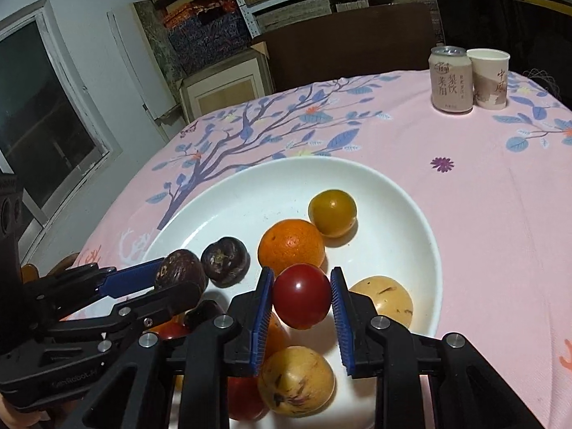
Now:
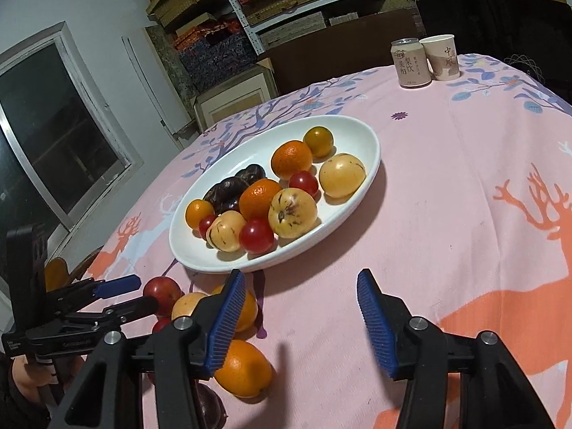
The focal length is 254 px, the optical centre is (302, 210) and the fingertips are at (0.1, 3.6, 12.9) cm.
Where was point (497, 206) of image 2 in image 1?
[562, 377]
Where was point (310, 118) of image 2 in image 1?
[320, 157]
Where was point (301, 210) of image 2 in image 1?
[312, 402]
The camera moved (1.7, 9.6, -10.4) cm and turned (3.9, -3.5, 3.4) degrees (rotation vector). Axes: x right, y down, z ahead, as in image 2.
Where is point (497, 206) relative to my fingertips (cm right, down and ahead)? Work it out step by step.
Match in image 1: (562, 377)
Lens distortion: too large to triangulate
Depth ≈ 15.2 cm
Right of the camera ≈ 14.9 cm
Down from the camera ≈ -0.3 cm
Offset = (right, down, depth) - fingertips = (14.9, -0.3, 15.2) - (0.1, 3.6, 12.9) = (14.8, -3.9, 2.3) cm
Would closing now pinch that exact spot? no
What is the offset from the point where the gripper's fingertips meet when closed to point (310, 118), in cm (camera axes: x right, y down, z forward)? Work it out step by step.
Match in image 1: (320, 157)
Lens distortion: too large to triangulate
Depth ≈ 34.0 cm
Right of the camera ≈ 1.2 cm
Down from the camera ≈ -13.0 cm
Offset = (right, down, depth) - fingertips = (1.2, -13.0, 34.0) - (0.1, 3.6, 12.9) = (1.1, -16.6, 21.1) cm
Would closing now pinch that exact spot? no
